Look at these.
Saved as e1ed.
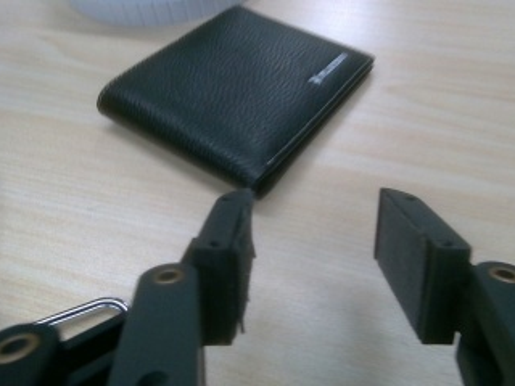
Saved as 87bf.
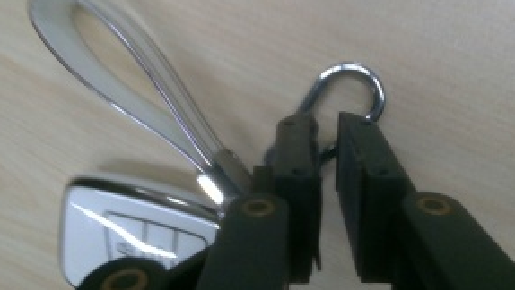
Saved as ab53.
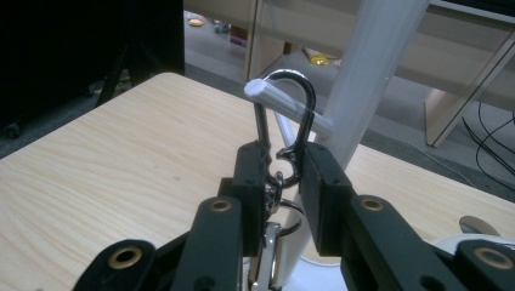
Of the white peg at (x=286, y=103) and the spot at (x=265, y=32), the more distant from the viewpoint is the spot at (x=265, y=32).
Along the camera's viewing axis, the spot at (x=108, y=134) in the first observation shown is 18.6 cm out.
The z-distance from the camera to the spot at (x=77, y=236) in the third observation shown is 26.3 cm.
